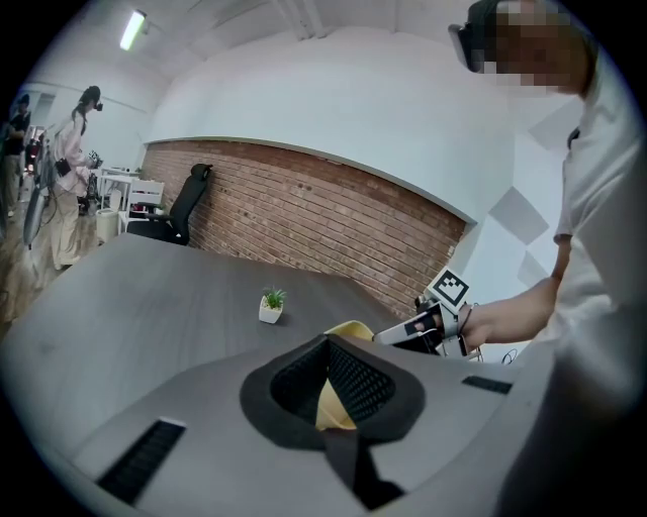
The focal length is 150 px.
Along the camera's viewing axis, the surface at column 252, row 176 is 1099 millimeters out.
Along the camera's viewing axis, the surface at column 213, row 358 is 205 millimeters out.
Along the camera's viewing axis, the wall located at column 334, row 226 is 999 millimeters out.
Along the camera's viewing axis, the surface at column 252, row 230 is 1164 millimeters out.
Along the camera's viewing axis, the surface at column 356, row 139 is 748 millimeters out.
Along the camera's viewing axis, the surface at column 257, row 310 is 375 millimeters out.
The distance from the camera to the surface at column 283, row 176 comes out to 1034 millimeters.
The photo places the surface at column 346, row 222 at a depth of 976 millimeters.
